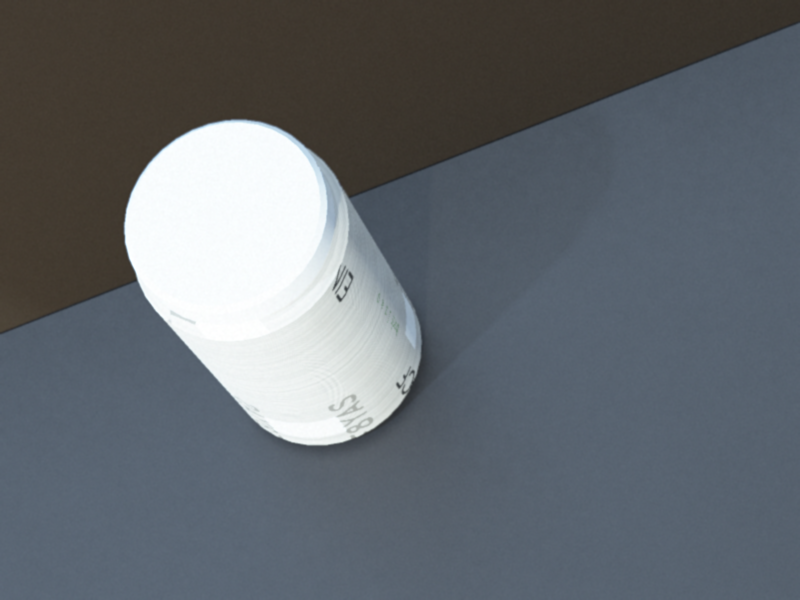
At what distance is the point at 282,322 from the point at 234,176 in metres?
0.053

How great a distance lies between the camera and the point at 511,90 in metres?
1.573

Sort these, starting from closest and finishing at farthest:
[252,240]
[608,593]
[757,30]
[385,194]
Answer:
[252,240], [608,593], [385,194], [757,30]

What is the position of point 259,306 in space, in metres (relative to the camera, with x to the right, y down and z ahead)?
(-0.048, 0.002, 0.773)

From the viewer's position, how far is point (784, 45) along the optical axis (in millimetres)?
921

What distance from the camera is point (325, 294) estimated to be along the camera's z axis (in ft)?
2.587

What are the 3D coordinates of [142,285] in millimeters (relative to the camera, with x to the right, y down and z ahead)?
(-91, -5, 803)

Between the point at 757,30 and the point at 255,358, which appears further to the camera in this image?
the point at 757,30

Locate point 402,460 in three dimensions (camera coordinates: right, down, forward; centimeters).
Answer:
(0.1, 6.3, 89.3)

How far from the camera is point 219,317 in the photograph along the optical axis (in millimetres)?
777

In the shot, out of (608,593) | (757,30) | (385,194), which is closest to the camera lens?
(608,593)

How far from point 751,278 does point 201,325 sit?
0.752 feet

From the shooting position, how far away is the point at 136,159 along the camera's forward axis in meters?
1.503

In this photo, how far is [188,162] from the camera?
0.795 metres

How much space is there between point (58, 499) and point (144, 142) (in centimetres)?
59.7

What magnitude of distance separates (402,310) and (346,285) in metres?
0.074

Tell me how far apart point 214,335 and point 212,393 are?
13.5cm

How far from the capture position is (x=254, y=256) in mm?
776

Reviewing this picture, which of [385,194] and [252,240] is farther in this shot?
[385,194]

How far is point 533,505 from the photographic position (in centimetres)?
87.4

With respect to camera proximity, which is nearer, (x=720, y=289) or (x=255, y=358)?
(x=255, y=358)

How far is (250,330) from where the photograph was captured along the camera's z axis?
786 millimetres

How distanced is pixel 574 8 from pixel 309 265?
0.763 metres
